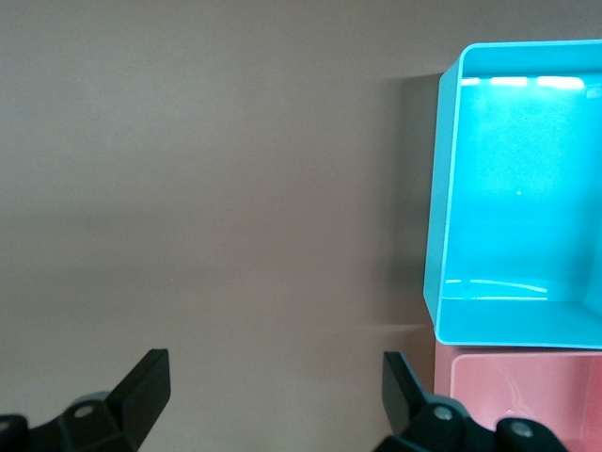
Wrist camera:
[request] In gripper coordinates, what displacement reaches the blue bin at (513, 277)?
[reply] right 0.301 m, down 0.047 m, forward 0.325 m
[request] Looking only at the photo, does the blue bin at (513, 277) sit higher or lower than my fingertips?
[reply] higher
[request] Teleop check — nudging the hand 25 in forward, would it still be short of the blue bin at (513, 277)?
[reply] no
